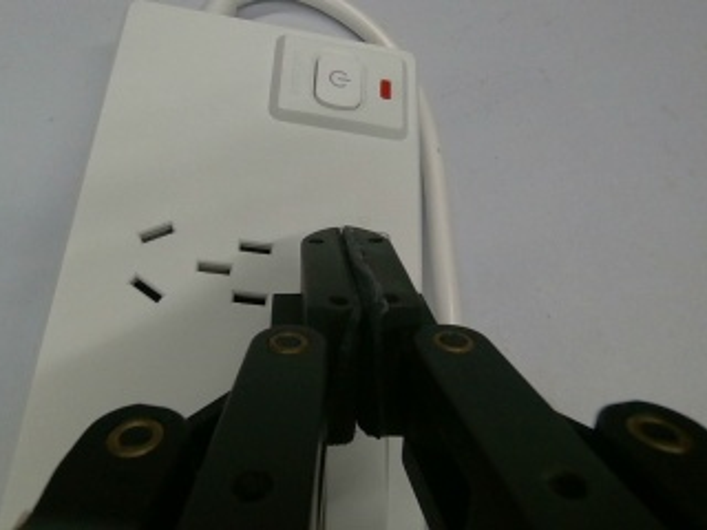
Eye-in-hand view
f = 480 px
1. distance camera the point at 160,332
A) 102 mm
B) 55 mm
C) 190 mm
A) 102 mm
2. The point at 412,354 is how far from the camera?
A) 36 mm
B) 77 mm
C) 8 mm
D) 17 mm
B) 77 mm
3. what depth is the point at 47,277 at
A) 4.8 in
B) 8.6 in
A) 4.8 in
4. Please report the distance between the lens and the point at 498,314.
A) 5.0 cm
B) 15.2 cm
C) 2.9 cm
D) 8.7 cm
B) 15.2 cm
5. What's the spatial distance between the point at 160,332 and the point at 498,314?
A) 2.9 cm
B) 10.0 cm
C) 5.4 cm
B) 10.0 cm
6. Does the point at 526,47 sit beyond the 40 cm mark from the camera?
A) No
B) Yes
A) No
